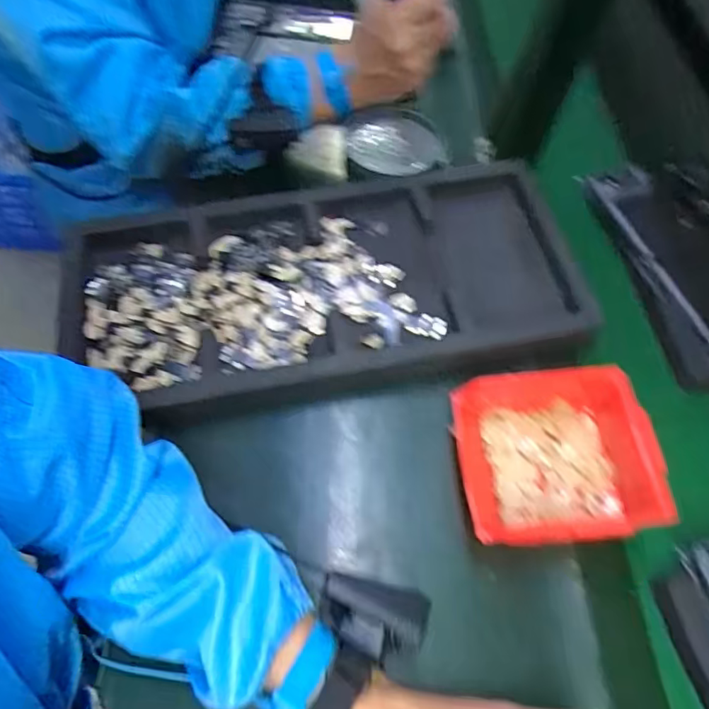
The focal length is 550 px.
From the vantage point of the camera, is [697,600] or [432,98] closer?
[697,600]

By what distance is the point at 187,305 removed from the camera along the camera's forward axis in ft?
1.684

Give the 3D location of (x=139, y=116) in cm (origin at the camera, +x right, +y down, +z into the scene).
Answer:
(-22.2, -24.5, 56.5)

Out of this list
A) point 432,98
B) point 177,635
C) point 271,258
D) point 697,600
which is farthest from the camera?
point 432,98

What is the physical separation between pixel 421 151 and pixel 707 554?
50.8 cm

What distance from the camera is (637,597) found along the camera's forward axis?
408mm

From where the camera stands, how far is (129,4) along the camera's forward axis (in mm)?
544

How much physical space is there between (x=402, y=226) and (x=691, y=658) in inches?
17.17

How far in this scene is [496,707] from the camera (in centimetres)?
33.7

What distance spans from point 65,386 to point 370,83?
42.5 cm

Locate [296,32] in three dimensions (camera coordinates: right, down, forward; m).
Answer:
(-0.078, -0.428, 0.729)

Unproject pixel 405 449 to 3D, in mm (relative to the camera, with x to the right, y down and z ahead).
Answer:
(44, 82, 470)

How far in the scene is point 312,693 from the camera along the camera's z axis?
1.093 feet

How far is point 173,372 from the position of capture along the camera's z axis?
48.2 cm

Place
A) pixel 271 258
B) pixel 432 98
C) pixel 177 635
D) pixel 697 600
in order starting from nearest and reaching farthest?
pixel 177 635
pixel 697 600
pixel 271 258
pixel 432 98

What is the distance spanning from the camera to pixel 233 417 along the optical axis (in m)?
0.470

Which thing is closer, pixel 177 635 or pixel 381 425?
pixel 177 635

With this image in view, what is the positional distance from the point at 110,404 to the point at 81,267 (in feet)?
0.680

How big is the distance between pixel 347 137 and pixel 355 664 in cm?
57.2

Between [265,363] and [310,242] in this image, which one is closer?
[265,363]

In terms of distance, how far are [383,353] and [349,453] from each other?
9.3 centimetres

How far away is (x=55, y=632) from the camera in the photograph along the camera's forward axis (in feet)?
1.179

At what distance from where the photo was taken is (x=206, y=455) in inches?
17.56
